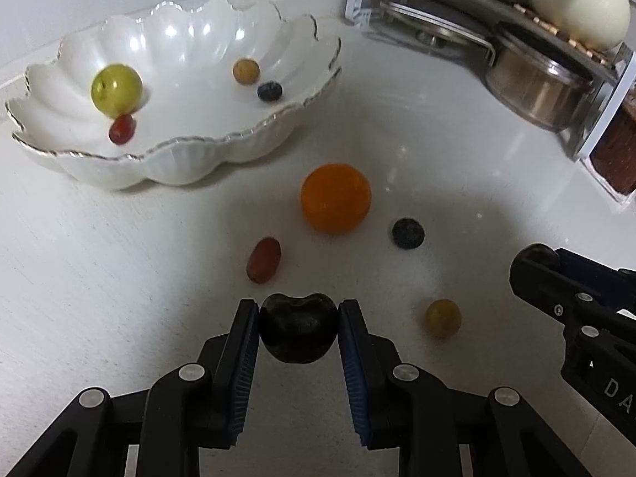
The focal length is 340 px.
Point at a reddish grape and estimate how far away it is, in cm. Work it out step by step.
Pixel: (263, 260)
Endpoints: (254, 282), (275, 238)
Apparent span = √((275 − 254)² + (282 − 238)²) = 49 px
Real span ≈ 2.9 cm
Depth = focal length × real span / apparent span = 340 × 2.9 / 49 = 20.1 cm
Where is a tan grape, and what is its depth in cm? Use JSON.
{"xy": [443, 319], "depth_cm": 17.3}
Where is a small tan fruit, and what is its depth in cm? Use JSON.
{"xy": [245, 70], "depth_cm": 29.9}
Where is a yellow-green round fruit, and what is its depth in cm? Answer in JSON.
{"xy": [116, 89], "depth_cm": 24.2}
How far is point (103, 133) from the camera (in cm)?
25.8
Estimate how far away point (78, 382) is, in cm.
14.4
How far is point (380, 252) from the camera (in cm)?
21.6
